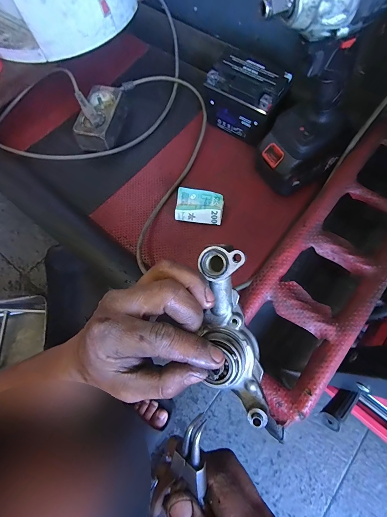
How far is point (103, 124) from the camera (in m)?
0.400
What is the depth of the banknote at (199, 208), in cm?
36.8
